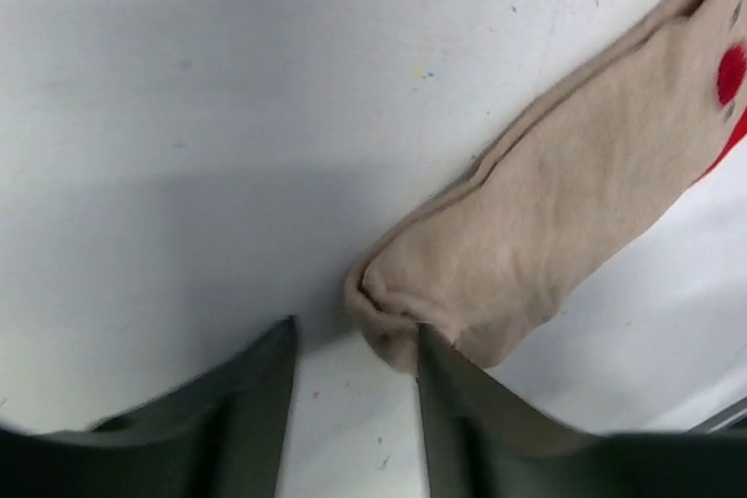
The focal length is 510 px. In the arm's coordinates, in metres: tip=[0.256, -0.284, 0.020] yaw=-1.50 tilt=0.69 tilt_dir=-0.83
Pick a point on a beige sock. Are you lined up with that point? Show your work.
Beige sock: pixel (486, 262)
Spot straight below the gripper: (336, 314)
Offset right in the image ≈ 0.054 m
Offset up in the image ≈ 0.008 m
Image right, in the arm's axes = (cos(yaw), sin(yaw)) = (cos(-1.50), sin(-1.50)) = (0.071, -0.997)
Image up, in the arm's axes = (-sin(yaw), cos(yaw)) = (0.997, 0.071)
Move = offset right × image right + offset up × image up = 0.054 × (0.071, -0.997) + 0.008 × (0.997, 0.071) = (0.012, -0.053) m
New position = tip + move = (0.256, -0.284) + (0.012, -0.053) = (0.268, -0.337) m
Length of the move = √(0.012² + (-0.053)²) = 0.054 m
Lined up (within 0.02 m)? 0.054 ≥ 0.02, so no
